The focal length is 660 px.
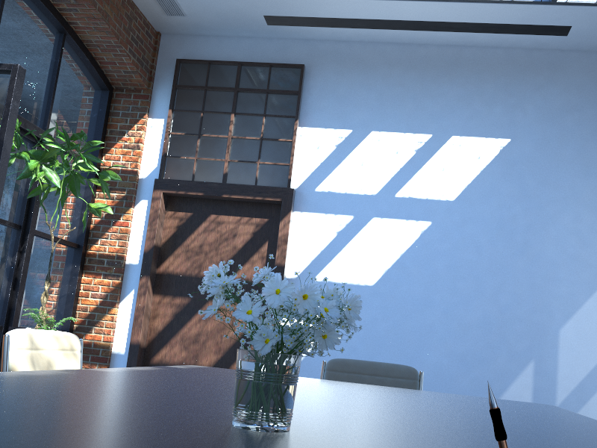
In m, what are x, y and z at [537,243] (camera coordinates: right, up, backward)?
(2.18, -0.17, -5.94)

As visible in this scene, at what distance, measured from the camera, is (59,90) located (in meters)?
6.07

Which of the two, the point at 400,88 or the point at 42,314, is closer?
the point at 42,314

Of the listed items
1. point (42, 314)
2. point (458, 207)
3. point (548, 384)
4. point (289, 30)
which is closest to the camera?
point (42, 314)

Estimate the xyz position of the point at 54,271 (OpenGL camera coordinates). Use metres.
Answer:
(-2.25, -0.44, -6.22)

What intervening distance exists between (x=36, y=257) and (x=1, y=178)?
2.07 metres

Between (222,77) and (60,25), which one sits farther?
(222,77)

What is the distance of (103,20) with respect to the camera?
231 inches

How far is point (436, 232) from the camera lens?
6.11 meters

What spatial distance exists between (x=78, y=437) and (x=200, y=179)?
5.72m

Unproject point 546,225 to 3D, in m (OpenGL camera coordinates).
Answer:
(2.27, -0.02, -5.96)

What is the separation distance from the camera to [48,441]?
2.85 feet

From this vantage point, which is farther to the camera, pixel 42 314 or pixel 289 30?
pixel 289 30

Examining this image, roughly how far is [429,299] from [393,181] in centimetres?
116

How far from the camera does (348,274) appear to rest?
20.2ft

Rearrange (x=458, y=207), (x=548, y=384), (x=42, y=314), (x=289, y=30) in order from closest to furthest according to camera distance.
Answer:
1. (x=42, y=314)
2. (x=548, y=384)
3. (x=458, y=207)
4. (x=289, y=30)

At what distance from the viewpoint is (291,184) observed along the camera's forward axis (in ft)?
21.0

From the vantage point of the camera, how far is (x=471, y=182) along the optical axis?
6.15m

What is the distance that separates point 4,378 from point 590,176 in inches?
219

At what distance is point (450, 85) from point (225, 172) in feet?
7.67

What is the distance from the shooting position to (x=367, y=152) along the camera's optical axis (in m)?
6.37

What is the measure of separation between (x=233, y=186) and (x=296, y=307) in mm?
5400

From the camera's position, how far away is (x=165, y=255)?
6571 millimetres
